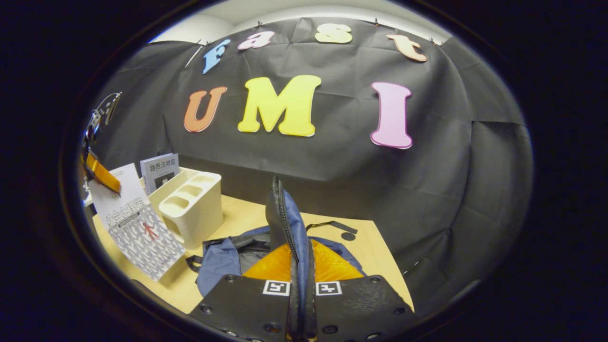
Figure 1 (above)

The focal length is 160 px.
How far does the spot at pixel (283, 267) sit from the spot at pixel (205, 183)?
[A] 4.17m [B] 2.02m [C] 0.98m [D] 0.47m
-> D
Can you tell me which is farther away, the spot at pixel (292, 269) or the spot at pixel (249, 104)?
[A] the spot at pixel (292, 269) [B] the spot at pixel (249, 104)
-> B
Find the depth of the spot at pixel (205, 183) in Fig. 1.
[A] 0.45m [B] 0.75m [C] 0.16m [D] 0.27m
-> A
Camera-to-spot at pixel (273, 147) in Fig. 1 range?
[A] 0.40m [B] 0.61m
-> B
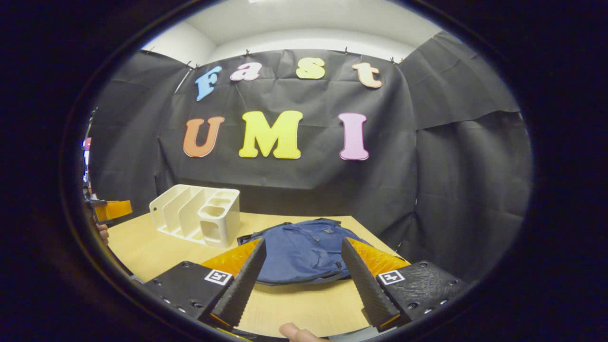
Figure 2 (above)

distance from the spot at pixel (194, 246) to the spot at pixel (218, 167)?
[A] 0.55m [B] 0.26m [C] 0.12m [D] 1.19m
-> A
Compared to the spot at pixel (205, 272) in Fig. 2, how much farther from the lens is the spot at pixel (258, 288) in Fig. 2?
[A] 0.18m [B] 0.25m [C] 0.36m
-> B
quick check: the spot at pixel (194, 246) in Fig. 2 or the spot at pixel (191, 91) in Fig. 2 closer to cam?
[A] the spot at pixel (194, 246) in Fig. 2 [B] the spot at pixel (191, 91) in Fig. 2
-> A
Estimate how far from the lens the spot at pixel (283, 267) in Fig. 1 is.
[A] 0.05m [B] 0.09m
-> B
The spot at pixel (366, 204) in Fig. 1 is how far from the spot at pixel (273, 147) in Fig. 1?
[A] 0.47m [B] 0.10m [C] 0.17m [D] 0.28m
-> A
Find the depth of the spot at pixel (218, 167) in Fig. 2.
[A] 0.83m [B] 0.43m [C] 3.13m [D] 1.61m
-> A
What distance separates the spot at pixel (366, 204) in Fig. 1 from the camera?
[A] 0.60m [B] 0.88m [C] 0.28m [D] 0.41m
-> A
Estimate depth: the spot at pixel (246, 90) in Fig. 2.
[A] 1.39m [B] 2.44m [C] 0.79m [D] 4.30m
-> C
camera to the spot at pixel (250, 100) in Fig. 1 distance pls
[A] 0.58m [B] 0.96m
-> A
